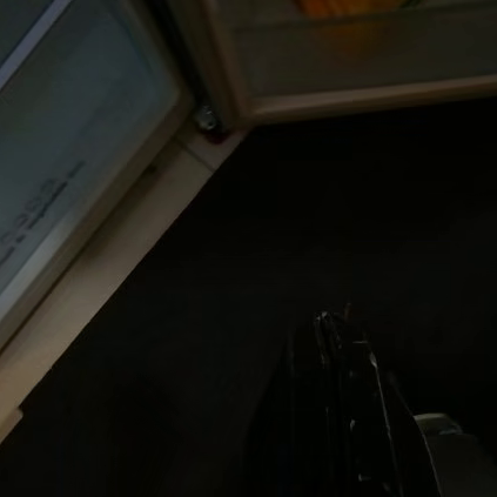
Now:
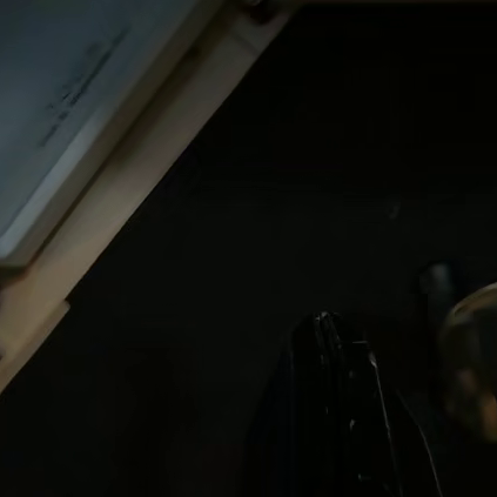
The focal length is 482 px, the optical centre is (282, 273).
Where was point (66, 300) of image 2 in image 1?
[20, 407]
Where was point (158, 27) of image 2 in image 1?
[114, 155]
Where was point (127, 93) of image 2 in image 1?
[84, 213]
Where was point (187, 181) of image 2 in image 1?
[143, 290]
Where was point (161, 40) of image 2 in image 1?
[118, 165]
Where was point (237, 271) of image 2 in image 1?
[191, 378]
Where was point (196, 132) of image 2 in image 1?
[154, 243]
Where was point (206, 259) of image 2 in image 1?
[160, 365]
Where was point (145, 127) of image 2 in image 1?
[104, 238]
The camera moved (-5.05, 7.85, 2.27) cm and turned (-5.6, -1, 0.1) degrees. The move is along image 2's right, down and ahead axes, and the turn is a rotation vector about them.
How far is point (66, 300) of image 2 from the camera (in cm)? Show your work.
Same point in image 1: (20, 407)
Lens distortion: small
With the camera's turn undone = (20, 407) rotated by (5.6, 1, -0.1) degrees = (37, 357)
Parallax in y = 357 − 300 = 57 px
Pixels from centre = 357 − 273 = 84 px
Depth = (focal length × move down − pixels from centre × move ahead) / parallax = (482 × 7.85 − 84 × 2.27) / 57 = (3783.7 − 190.68) / 57 = 3593.02 / 57 = 63.0 cm
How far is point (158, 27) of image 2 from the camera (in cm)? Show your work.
Same point in image 1: (114, 155)
Lens distortion: small
With the camera's turn undone = (114, 155) rotated by (5.6, 1, -0.1) degrees = (118, 105)
Parallax in y = 105 − 27 = 78 px
Pixels from centre = 105 − 273 = -168 px
Depth = (focal length × move down − pixels from centre × move ahead) / parallax = (482 × 7.85 − (-168) × 2.27) / 78 = (3783.7 − (-381.36)) / 78 = 4165.06 / 78 = 53.4 cm
